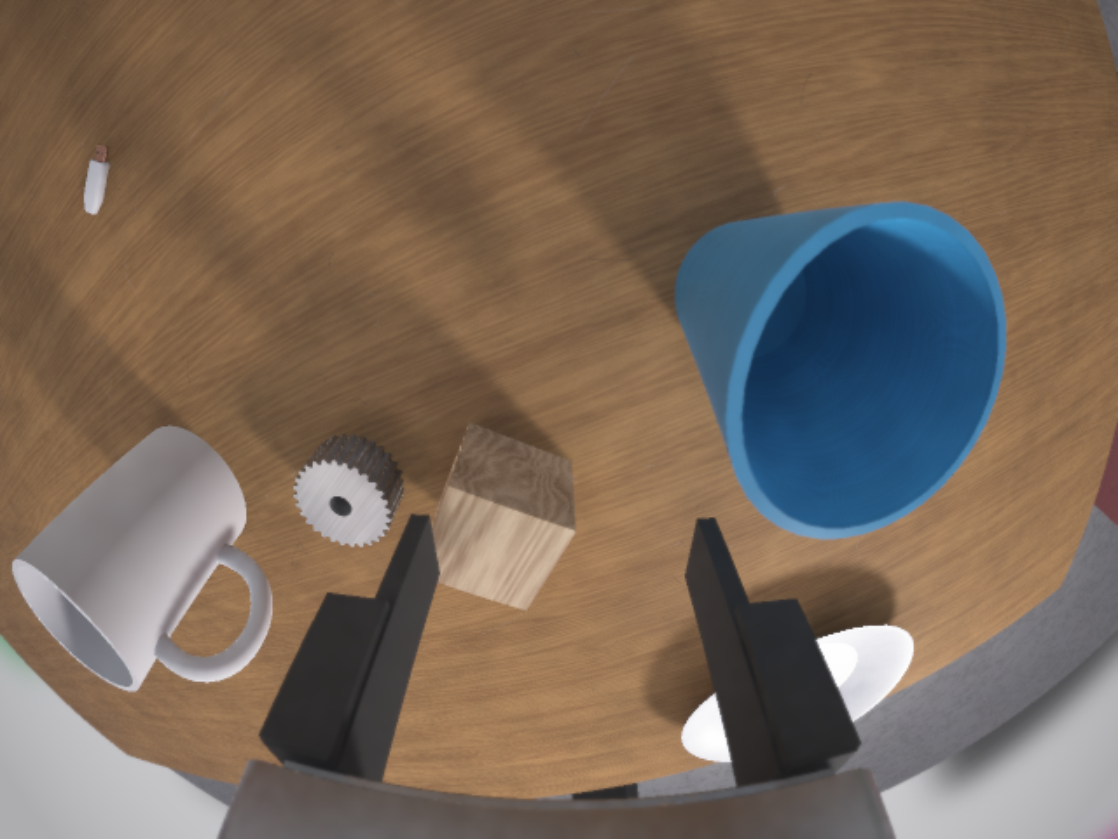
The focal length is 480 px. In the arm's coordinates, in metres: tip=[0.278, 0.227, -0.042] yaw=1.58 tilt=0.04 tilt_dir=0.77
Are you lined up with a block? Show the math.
Block: at (503, 518)
Spot straight below the gripper: (562, 535)
Error right in the image ≈ -0.018 m
Error up in the image ≈ 0.006 m
Image right, in the arm's axes = (cos(yaw), sin(yaw)) = (cos(1.58), sin(1.58)) = (-0.009, 1.000)
Image up, in the arm's axes = (-sin(yaw), cos(yaw)) = (-1.000, -0.009)
Move = error right × image right + error up × image up = -0.018 × (-0.009, 1.000) + 0.006 × (-1.000, -0.009) = (-0.006, -0.018) m
Goal = tip + move = (0.278, 0.227) + (-0.006, -0.018) = (0.272, 0.209) m
Length of the move = √((-0.006)² + (-0.018)²) = 0.019 m
Lined up (within 0.02 m)? 0.019 < 0.02, so yes
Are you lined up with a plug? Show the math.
Plug: at (96, 180)
Spot straight below the gripper: (562, 535)
Error right in the image ≈ -0.194 m
Error up in the image ≈ 0.134 m
Image right, in the arm's axes = (cos(yaw), sin(yaw)) = (cos(1.58), sin(1.58)) = (-0.009, 1.000)
Image up, in the arm's axes = (-sin(yaw), cos(yaw)) = (-1.000, -0.009)
Move = error right × image right + error up × image up = -0.194 × (-0.009, 1.000) + 0.134 × (-1.000, -0.009) = (-0.132, -0.195) m
Goal = tip + move = (0.278, 0.227) + (-0.132, -0.195) = (0.146, 0.032) m
Length of the move = √((-0.132)² + (-0.195)²) = 0.235 m
Lined up (within 0.02 m)? 0.235 ≥ 0.02, so no
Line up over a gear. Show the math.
Gear: at (355, 481)
Spot straight below the gripper: (562, 535)
Error right in the image ≈ -0.074 m
Error up in the image ≈ 0.005 m
Image right, in the arm's axes = (cos(yaw), sin(yaw)) = (cos(1.58), sin(1.58)) = (-0.009, 1.000)
Image up, in the arm's axes = (-sin(yaw), cos(yaw)) = (-1.000, -0.009)
Move = error right × image right + error up × image up = -0.074 × (-0.009, 1.000) + 0.005 × (-1.000, -0.009) = (-0.004, -0.074) m
Goal = tip + move = (0.278, 0.227) + (-0.004, -0.074) = (0.274, 0.153) m
Length of the move = √((-0.004)² + (-0.074)²) = 0.074 m
Already lined up (within 0.02 m)? 0.074 ≥ 0.02, so no
